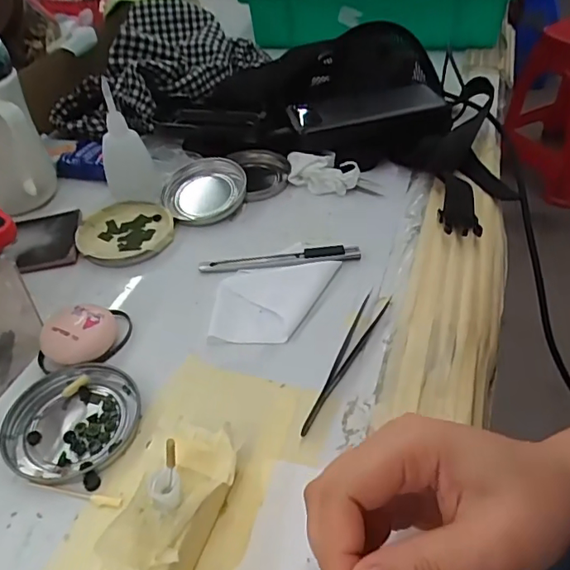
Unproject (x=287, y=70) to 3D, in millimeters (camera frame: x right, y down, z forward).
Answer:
(3, -248, 614)

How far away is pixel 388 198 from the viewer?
1.590ft

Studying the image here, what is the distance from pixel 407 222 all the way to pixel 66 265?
28.6cm

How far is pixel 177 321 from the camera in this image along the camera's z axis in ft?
1.241

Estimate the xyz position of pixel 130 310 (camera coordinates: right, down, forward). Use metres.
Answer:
(-0.112, 0.019, 0.387)

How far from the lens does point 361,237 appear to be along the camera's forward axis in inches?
17.11

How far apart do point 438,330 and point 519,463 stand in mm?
151

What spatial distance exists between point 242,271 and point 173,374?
0.105m

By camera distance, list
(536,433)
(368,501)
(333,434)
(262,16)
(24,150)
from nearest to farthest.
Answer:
1. (368,501)
2. (333,434)
3. (24,150)
4. (262,16)
5. (536,433)

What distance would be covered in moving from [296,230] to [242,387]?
0.162 m

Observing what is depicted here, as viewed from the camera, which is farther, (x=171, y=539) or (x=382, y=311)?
(x=382, y=311)

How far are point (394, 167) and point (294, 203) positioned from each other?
0.106 meters

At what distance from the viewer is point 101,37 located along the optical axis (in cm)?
63.3

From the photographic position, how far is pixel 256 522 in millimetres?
275

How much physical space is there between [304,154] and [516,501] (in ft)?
1.222

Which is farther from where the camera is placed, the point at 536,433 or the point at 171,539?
the point at 536,433

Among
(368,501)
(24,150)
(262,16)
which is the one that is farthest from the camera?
(262,16)

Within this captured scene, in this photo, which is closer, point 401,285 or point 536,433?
point 401,285

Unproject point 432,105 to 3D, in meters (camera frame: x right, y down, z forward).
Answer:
(0.142, -0.173, 0.511)

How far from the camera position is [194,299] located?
0.398 meters

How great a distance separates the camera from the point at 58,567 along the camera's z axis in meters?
0.267

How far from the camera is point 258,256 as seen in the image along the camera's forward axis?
1.401 feet

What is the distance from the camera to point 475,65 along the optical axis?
67.6 cm
